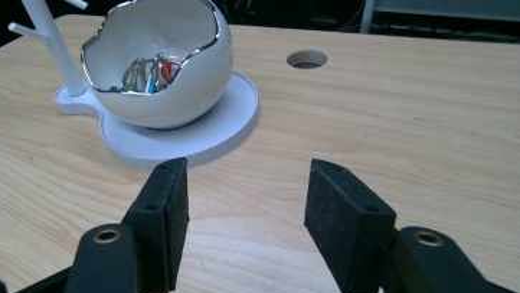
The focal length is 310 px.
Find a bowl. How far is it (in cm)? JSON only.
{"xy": [159, 55], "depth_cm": 32.6}
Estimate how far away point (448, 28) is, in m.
1.603
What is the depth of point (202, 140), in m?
0.284
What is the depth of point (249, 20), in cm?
185.1
